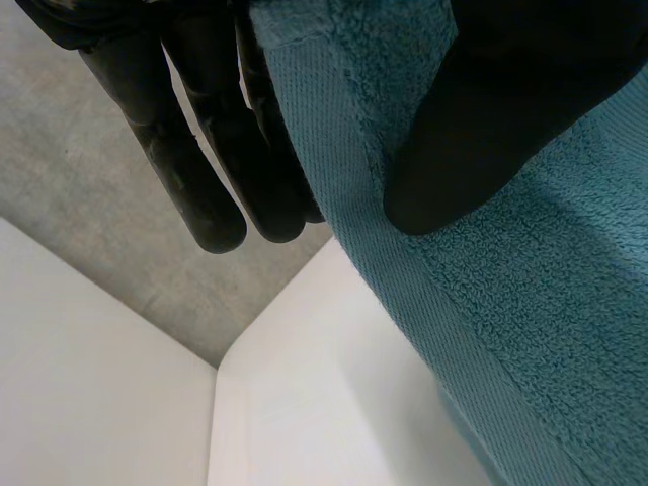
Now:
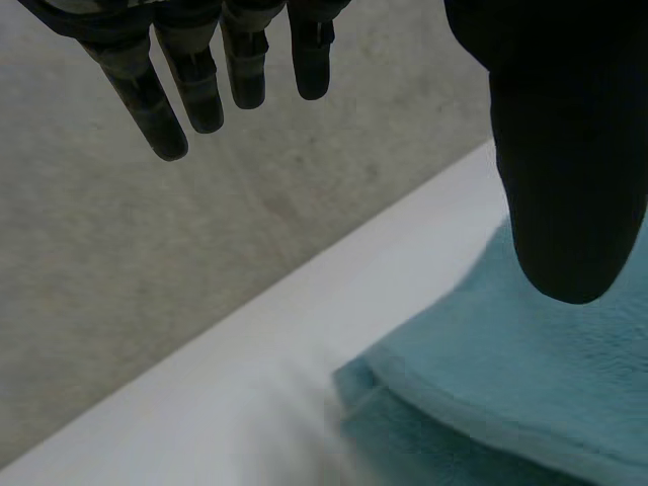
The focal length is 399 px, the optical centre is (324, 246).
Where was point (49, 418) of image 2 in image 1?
[279, 274]
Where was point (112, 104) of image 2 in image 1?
out of view
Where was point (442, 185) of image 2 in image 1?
out of view
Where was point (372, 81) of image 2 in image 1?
out of view
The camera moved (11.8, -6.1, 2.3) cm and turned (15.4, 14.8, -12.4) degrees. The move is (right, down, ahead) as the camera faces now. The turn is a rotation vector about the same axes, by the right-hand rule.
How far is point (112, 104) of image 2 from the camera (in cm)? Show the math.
Match in image 1: out of view, so can't triangulate
Estimated depth ≈ 53.1 cm
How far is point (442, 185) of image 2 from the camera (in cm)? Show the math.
Match in image 1: out of view, so can't triangulate
Estimated depth ≈ 67.6 cm
